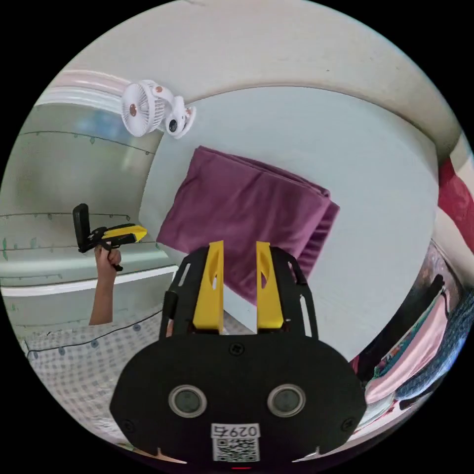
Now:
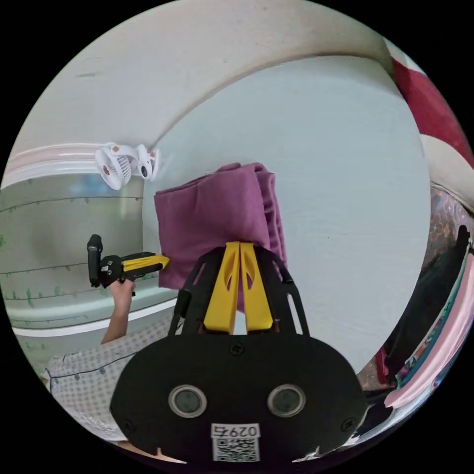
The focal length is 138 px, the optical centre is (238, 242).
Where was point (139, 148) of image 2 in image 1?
[177, 99]
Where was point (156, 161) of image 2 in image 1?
[191, 119]
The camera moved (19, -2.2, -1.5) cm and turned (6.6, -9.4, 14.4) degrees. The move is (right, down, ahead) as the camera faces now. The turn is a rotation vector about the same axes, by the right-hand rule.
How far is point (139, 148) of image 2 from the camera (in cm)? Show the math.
Match in image 1: (177, 99)
Lens distortion: too large to triangulate
Depth by eye ≈ 56.1 cm
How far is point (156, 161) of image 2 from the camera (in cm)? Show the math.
Match in image 1: (191, 119)
Lens distortion: too large to triangulate
Depth by eye ≈ 64.3 cm
